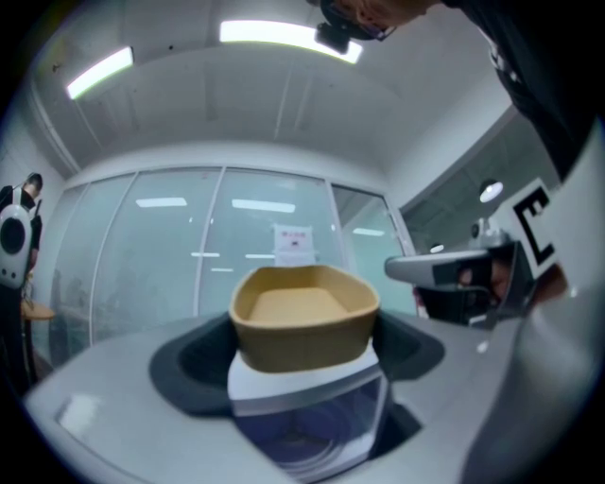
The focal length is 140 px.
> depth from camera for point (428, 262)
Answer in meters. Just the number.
0.11
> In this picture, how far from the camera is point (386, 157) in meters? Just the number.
1.91
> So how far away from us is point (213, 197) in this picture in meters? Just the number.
1.07
